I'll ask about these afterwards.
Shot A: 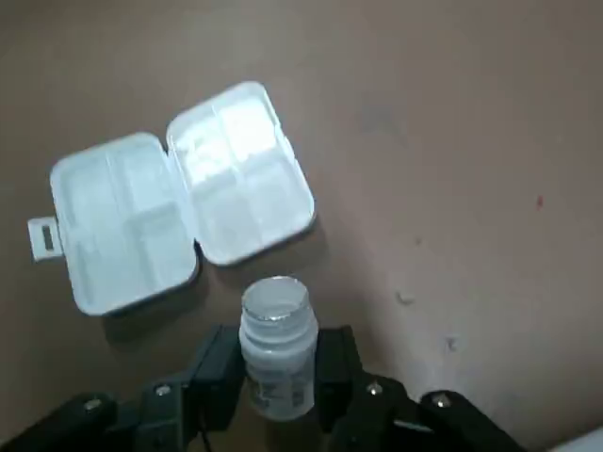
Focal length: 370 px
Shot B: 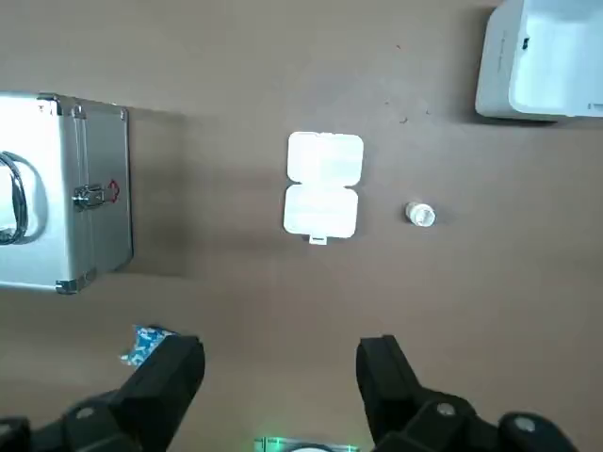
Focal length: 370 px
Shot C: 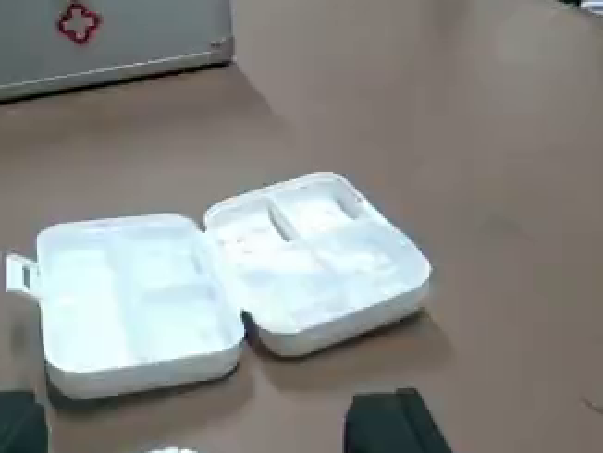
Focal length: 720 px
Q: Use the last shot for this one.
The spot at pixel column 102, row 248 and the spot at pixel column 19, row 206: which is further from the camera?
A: The spot at pixel column 19, row 206.
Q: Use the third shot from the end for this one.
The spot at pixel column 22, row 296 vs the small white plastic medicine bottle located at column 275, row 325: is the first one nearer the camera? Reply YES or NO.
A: NO.
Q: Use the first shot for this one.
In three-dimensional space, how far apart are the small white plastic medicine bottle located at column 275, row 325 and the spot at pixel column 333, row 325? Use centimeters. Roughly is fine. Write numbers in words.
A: Ten centimetres.
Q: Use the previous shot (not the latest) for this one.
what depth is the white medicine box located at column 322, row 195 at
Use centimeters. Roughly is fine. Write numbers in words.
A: Fifty-six centimetres.
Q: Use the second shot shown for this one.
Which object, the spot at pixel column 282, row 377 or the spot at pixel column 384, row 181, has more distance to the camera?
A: The spot at pixel column 282, row 377.
